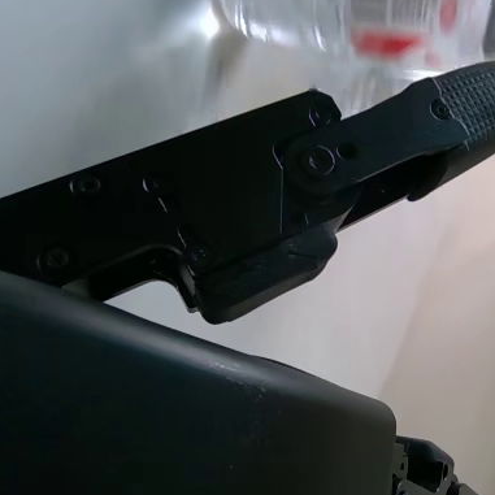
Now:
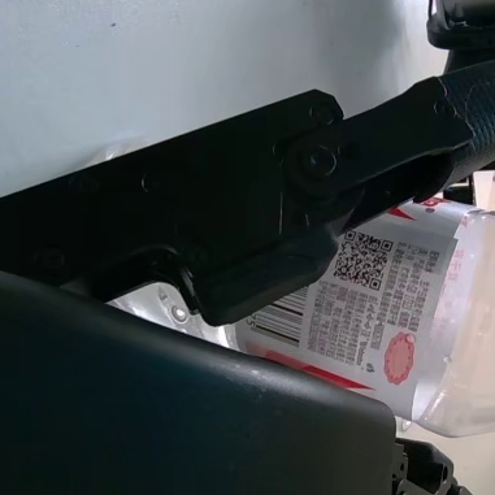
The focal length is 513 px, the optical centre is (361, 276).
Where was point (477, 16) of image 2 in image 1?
out of view
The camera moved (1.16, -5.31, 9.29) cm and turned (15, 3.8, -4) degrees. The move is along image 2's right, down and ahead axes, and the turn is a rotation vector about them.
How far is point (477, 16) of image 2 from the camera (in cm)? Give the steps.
In image 1: out of view, so can't triangulate
Depth ≈ 27.6 cm
